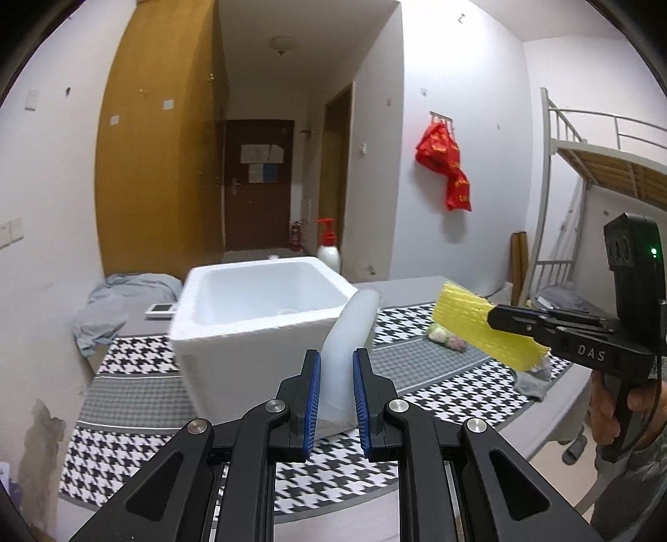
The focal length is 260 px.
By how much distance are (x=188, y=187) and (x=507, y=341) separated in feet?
5.74

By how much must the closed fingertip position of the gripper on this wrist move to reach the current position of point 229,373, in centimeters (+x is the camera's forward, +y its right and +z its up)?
(5.1, -8.2, -3.0)

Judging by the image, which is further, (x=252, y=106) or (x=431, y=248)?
(x=252, y=106)

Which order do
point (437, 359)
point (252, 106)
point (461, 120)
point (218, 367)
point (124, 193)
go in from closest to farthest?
point (218, 367) → point (437, 359) → point (124, 193) → point (461, 120) → point (252, 106)

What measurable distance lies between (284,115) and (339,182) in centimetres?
186.2

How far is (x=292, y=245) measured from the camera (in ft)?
12.72

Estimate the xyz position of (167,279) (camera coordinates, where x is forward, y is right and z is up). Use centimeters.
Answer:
(121.6, -94.2, 6.2)

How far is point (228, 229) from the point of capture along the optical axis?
11.886 ft

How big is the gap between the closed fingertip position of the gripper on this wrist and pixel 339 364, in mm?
11

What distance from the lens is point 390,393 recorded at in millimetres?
87

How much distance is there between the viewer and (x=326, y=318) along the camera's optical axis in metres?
0.20

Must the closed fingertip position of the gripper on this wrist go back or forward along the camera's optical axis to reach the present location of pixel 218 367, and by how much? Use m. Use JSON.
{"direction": "forward", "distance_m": 0.045}

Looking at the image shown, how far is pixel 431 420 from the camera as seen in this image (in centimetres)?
6.9

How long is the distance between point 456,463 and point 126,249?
5.519 feet

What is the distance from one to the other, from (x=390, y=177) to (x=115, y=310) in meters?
1.74

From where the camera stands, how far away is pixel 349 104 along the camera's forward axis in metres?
1.86

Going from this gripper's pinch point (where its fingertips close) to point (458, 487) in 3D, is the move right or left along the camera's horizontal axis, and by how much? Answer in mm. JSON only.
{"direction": "right", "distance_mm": 37}

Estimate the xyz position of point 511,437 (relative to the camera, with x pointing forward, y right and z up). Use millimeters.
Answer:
(239, 234, -196)

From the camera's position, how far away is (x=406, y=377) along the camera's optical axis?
1.218 feet

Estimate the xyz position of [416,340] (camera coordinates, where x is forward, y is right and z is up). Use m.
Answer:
(0.465, 0.153, -0.096)

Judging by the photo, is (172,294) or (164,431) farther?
(172,294)

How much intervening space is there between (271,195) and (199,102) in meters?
2.40

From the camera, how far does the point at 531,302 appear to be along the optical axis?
50.93 inches

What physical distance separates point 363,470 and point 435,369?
21.8 cm

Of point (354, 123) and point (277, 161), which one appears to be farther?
point (277, 161)

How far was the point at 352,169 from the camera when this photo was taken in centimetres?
202.8

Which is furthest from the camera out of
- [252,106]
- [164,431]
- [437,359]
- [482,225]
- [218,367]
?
[252,106]
